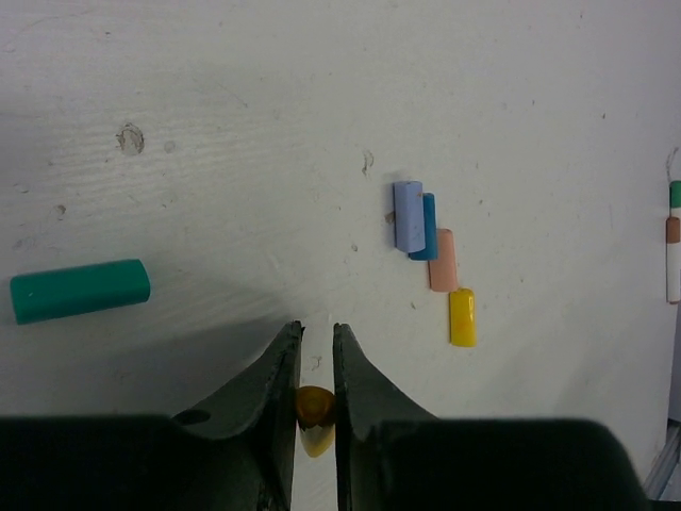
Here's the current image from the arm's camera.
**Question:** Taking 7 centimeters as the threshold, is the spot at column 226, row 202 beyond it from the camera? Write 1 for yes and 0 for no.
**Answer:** 1

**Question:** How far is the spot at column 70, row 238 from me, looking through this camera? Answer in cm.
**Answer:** about 10.9 centimeters

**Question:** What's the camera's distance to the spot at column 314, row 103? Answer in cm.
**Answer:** about 15.2 centimeters

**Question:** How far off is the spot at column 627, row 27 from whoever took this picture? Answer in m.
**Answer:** about 0.328 meters

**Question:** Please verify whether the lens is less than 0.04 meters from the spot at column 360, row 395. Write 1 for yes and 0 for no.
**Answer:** 0

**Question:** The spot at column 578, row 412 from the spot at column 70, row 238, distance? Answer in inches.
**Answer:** about 16.3 inches

